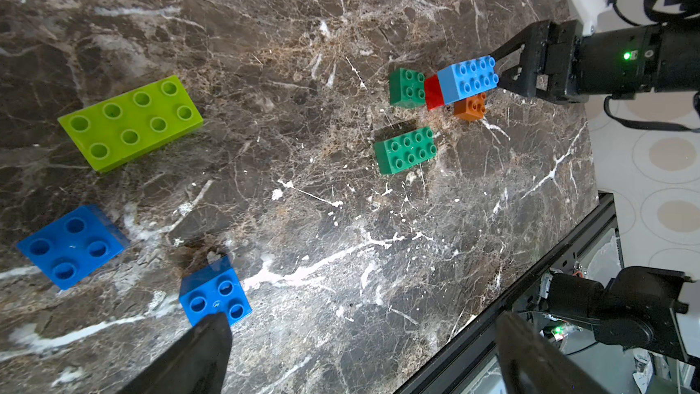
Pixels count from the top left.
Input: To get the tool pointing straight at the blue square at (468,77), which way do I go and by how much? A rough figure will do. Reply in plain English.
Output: Just 4 inches to the right and 2 inches up.
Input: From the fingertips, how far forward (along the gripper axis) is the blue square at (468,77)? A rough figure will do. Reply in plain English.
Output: 9 inches more.
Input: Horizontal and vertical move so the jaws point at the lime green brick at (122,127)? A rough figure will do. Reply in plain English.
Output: 6 inches to the left and 1 inch up to line up with the lime green brick at (122,127).
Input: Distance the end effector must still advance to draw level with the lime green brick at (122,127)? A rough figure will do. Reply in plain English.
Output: Still 4 inches.
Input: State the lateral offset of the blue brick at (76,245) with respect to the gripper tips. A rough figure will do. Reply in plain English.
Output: Close to 6 inches to the left.
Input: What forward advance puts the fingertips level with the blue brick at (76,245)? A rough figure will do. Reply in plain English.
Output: About 2 inches, forward only.
